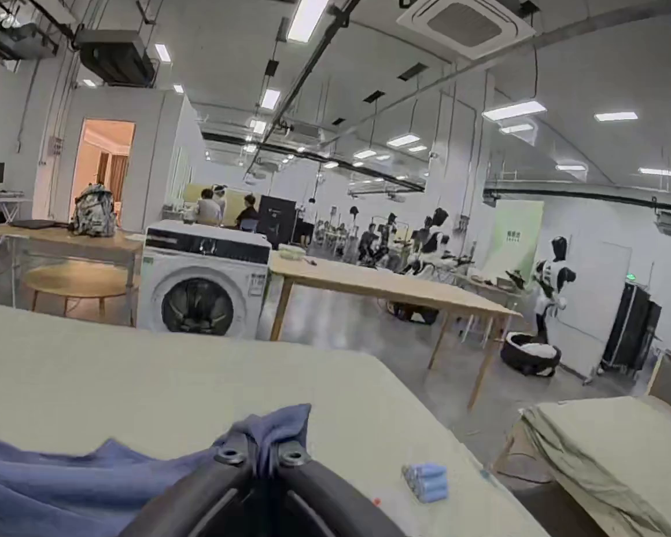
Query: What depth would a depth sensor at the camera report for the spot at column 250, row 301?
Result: 1.51 meters
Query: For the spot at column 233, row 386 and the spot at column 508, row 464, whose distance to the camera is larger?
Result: the spot at column 508, row 464
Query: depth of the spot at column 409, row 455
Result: 0.64 meters
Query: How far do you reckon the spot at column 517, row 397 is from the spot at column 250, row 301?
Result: 2.61 meters
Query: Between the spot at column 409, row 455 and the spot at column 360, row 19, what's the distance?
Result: 7.16 meters
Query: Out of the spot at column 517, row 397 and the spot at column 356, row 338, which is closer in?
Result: the spot at column 517, row 397
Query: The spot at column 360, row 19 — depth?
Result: 5.42 meters
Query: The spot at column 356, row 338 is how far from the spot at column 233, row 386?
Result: 2.64 meters
